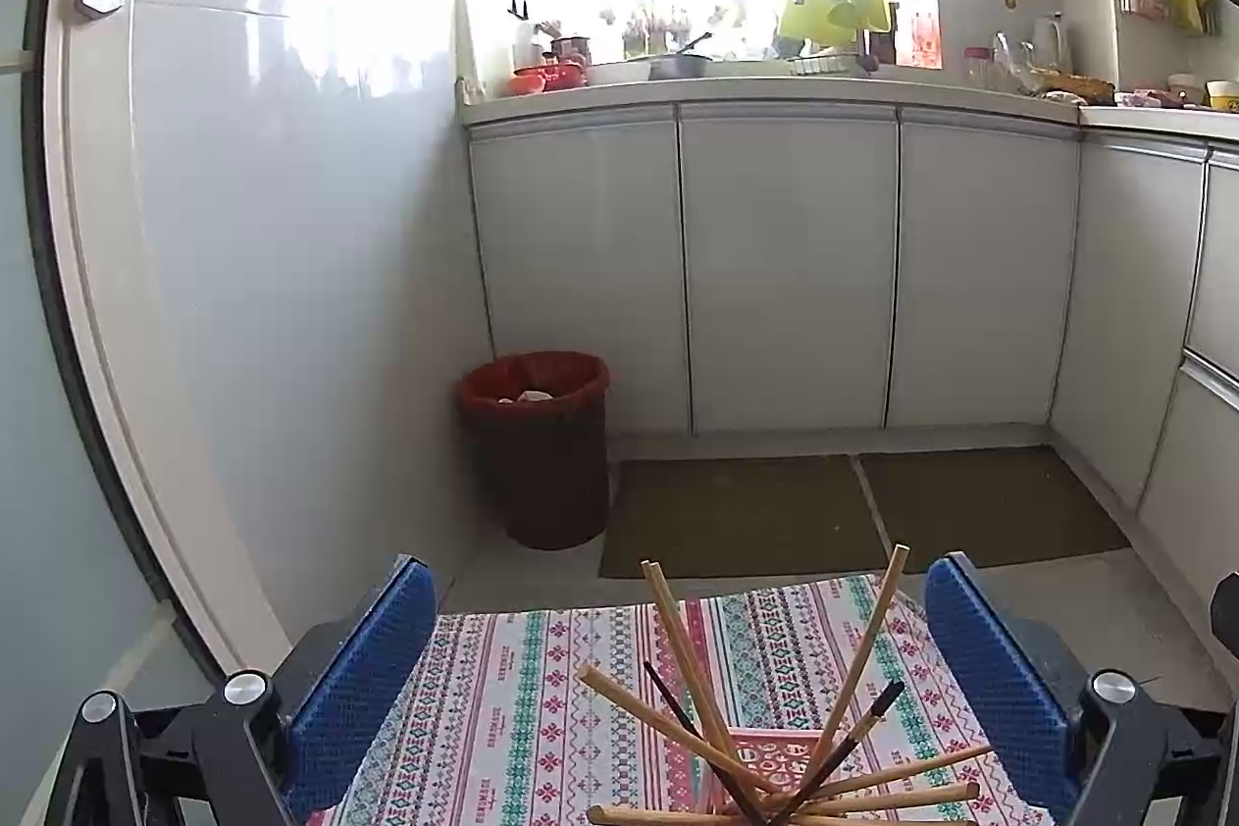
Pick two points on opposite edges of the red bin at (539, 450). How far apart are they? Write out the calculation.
Real size ≈ 37.7 cm
Edges: (534, 352), (534, 547)
Size in the image = 547 − 352 = 195 px
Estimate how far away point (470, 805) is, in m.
0.36
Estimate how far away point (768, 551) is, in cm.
105.0
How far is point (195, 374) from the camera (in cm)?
43.7
